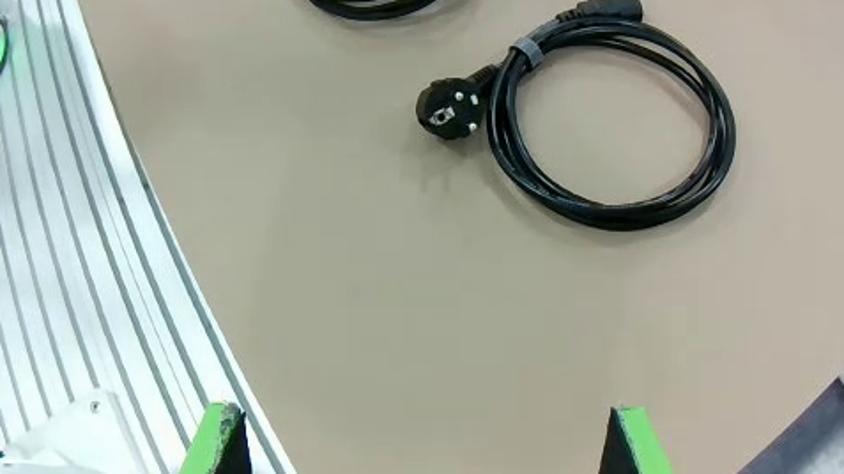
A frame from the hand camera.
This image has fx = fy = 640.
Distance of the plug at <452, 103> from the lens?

About 38 cm from the camera.

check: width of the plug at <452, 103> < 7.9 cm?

Yes.

